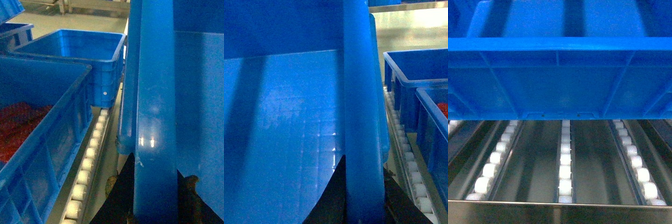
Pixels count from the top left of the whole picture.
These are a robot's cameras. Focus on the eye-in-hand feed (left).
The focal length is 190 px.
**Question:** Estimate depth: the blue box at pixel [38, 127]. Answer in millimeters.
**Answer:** 280 mm

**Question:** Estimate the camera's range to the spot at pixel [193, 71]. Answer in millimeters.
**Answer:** 249 mm

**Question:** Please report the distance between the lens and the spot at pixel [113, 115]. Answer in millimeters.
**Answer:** 612 mm

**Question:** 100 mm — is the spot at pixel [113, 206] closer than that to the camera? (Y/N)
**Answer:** Y

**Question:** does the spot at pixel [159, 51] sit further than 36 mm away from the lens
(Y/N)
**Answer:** Y

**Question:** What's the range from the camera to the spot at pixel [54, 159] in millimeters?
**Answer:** 355 mm

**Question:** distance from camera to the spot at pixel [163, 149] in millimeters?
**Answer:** 70 mm

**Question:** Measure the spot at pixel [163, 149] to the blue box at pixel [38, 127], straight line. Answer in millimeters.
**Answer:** 244 mm

